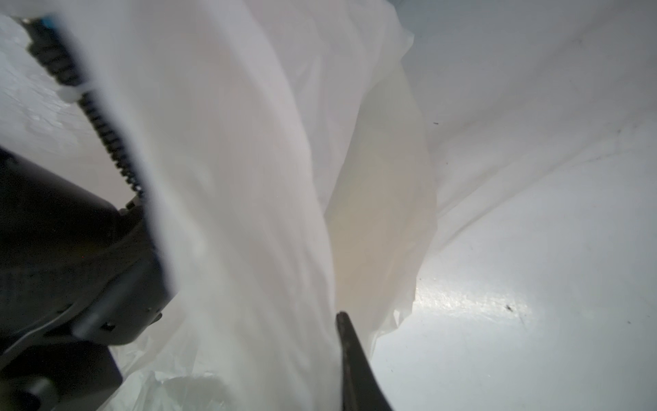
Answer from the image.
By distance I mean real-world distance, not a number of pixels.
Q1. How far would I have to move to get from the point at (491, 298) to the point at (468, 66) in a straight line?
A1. 17.6 cm

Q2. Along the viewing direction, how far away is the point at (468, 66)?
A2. 18.0 cm

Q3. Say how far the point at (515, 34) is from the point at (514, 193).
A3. 10.7 cm

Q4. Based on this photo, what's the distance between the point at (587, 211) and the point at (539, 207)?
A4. 2.4 cm

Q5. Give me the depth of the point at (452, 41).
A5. 18.3 cm

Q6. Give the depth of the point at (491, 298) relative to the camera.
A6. 18.8 cm

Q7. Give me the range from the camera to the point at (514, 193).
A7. 17.4 cm

